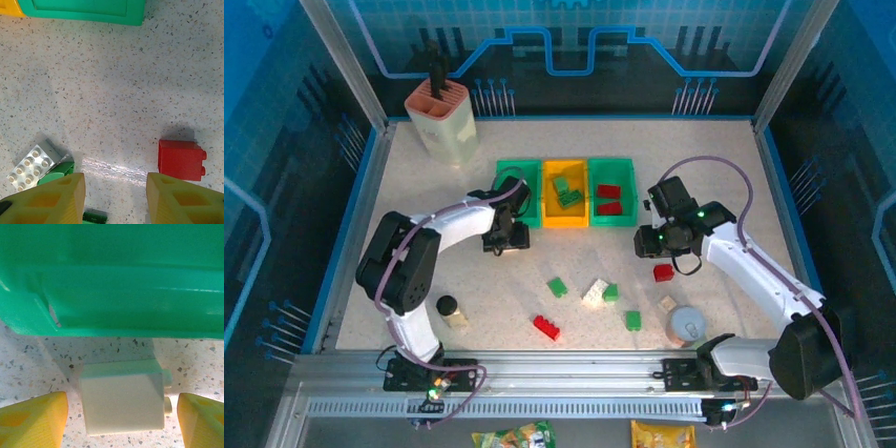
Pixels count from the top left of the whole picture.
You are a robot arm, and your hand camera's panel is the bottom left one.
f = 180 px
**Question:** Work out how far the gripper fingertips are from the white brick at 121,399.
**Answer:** ~0.5 inches

